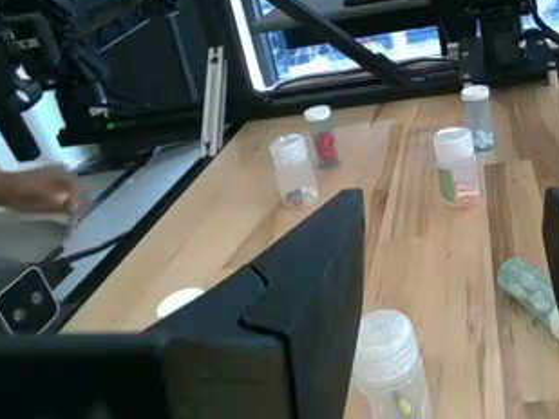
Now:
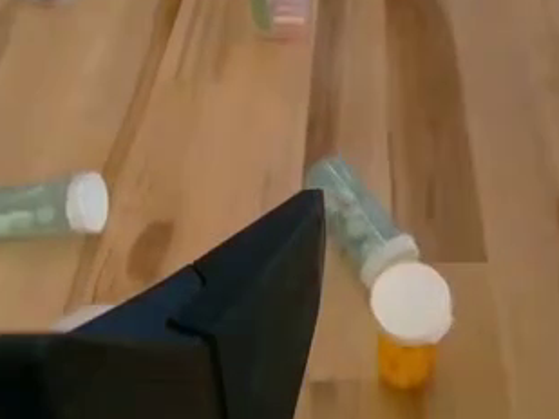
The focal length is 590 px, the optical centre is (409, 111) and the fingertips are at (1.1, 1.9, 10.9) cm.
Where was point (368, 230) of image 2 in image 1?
[547, 306]
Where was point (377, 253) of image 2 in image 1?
[554, 319]
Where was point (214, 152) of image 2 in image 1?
[426, 276]
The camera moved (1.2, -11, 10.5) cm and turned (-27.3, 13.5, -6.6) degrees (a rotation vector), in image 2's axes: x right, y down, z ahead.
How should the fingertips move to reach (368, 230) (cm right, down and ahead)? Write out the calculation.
Match in image 1: (547, 306)
Lens distortion: small
Without the rotation = (547, 306) rotated by (27.3, -13.5, 6.6) degrees = (395, 21)
Shift in y = 21 - 230 = -209 px
Pixels from centre = 21 - 111 = -90 px
Depth = (focal length * move down - pixels from centre * move ahead) / shift = (590 * (-11) - (-90) * 10.5) / (-209) = (-6490 - (-945)) / (-209) = -5545 / (-209) = 26.5 cm
Right of the camera = (x - centre x) * depth / focal length = (368 - 409) * 26.5 / 590 = -1.8 cm
Down from the camera = (y - centre y) * depth / focal length = (230 - 111) * 26.5 / 590 = 5.3 cm
Offset = (right, down, depth) - fingertips = (-1.8, 5.3, 26.5) - (1.1, 1.9, 10.9) = (-2.9, 3.4, 15.6) cm
Would closing now pinch that exact spot? no
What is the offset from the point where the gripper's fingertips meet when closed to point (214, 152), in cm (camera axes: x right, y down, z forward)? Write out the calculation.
Match in image 1: (426, 276)
Lens distortion: small
Without the rotation = (426, 276) rotated by (27.3, -13.5, 6.6) degrees = (281, -19)
Shift in y = -19 - 152 = -171 px
Pixels from centre = -19 - 111 = -130 px
Depth = (focal length * move down - pixels from centre * move ahead) / shift = (590 * (-11) - (-130) * 10.5) / (-171) = (-6490 - (-1365)) / (-171) = -5125 / (-171) = 30.0 cm
Right of the camera = (x - centre x) * depth / focal length = (214 - 409) * 30.0 / 590 = -9.9 cm
Down from the camera = (y - centre y) * depth / focal length = (152 - 111) * 30.0 / 590 = 2.1 cm
Offset = (right, down, depth) - fingertips = (-9.9, 2.1, 30.0) - (1.1, 1.9, 10.9) = (-11.0, 0.2, 19.1) cm
Would closing now pinch that exact spot? no
